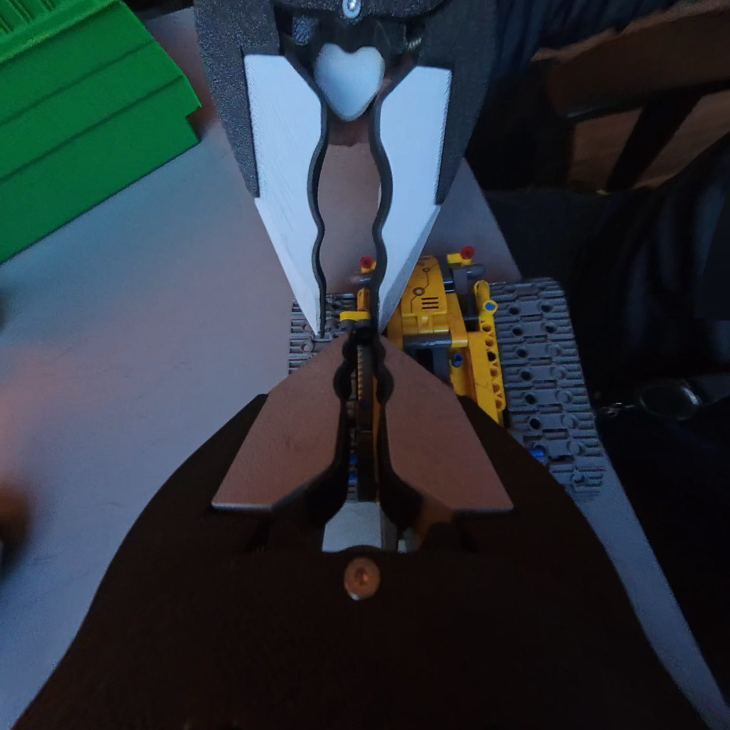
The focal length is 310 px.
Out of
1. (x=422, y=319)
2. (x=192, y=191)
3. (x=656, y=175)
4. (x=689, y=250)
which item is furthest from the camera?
(x=656, y=175)

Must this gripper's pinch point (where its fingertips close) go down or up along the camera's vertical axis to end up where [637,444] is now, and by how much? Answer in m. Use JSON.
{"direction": "down", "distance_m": 0.078}

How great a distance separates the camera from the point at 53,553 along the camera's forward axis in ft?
0.66

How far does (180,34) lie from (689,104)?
1.927 ft

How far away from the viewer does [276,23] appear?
100mm

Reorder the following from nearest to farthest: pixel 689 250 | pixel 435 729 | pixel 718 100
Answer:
pixel 435 729
pixel 689 250
pixel 718 100

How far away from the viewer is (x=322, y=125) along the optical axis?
107 millimetres

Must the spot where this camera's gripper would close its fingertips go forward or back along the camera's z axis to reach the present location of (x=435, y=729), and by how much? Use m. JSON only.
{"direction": "back", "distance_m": 0.115}

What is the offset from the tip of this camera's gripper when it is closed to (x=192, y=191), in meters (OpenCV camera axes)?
(-0.160, -0.145, 0.131)

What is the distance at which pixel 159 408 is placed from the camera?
0.22m

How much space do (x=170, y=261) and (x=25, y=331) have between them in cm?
13.2

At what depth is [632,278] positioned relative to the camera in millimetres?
235

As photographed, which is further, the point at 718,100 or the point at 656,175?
the point at 718,100

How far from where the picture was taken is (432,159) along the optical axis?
0.372 ft

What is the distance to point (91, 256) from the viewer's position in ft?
0.89

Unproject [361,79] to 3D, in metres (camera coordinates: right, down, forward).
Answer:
(-0.002, -0.111, 0.119)

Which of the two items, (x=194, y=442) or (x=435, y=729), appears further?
(x=194, y=442)

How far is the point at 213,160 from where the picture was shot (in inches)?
11.55

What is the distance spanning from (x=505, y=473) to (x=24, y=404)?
0.34 metres

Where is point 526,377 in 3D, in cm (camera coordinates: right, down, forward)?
(8.0, 0.6, 15.3)

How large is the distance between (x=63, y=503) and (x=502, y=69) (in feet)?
1.43

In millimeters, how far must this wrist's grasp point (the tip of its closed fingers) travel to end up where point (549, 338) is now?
95

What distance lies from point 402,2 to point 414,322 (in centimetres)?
11.0

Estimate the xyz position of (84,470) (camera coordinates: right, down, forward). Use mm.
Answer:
(-197, 74, 215)

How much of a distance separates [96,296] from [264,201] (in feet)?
0.78

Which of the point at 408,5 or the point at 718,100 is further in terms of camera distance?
the point at 718,100

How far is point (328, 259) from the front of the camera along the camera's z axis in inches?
9.69
